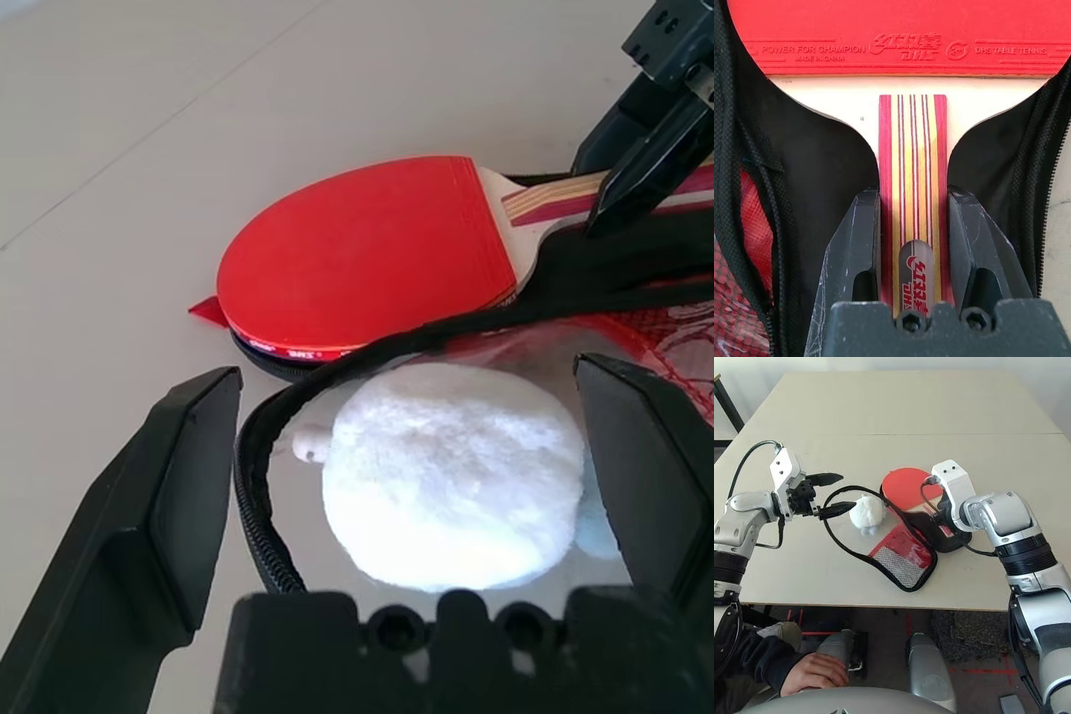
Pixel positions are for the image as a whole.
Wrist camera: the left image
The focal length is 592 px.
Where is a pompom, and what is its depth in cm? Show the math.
Pixel: (454, 475)
Endpoints: (423, 363), (486, 589)
Apparent size = √((486 - 423)² + (589 - 363)²) = 235 px
Real size ≈ 7.6 cm
Depth = focal length × real size / apparent size = 592 × 7.6 / 235 = 19.1 cm
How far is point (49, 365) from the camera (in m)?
0.318
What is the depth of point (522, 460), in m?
0.188
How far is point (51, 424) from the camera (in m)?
0.288
